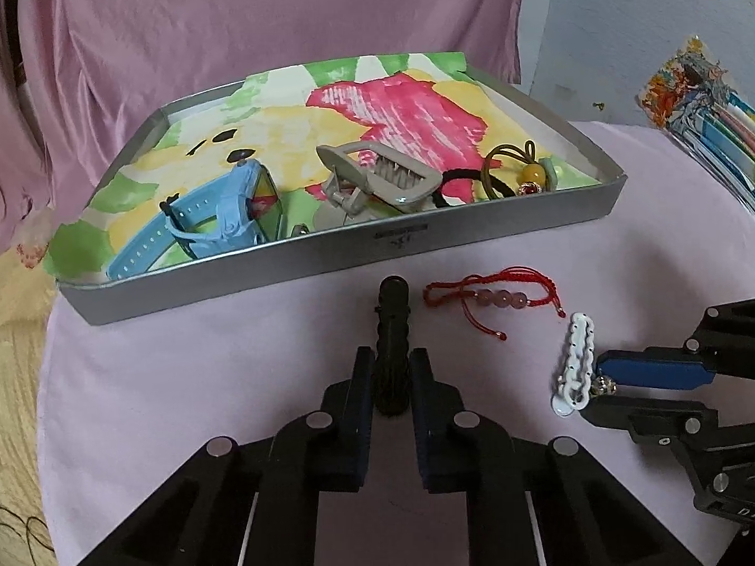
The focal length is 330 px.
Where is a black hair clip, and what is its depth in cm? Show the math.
Location: (391, 331)
Edges: (376, 346), (409, 346)
Size in pixels = 409 − 376 = 33 px
Real size ≈ 1.3 cm
Depth = focal length × real size ÷ size in pixels = 330 × 1.3 ÷ 33 = 13.0 cm
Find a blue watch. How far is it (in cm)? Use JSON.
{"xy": [227, 217], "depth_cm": 12.0}
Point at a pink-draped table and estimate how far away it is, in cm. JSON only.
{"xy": [211, 384], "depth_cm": 11.6}
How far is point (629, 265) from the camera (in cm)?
16.9
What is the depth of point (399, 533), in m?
0.09
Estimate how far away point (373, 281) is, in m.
0.15
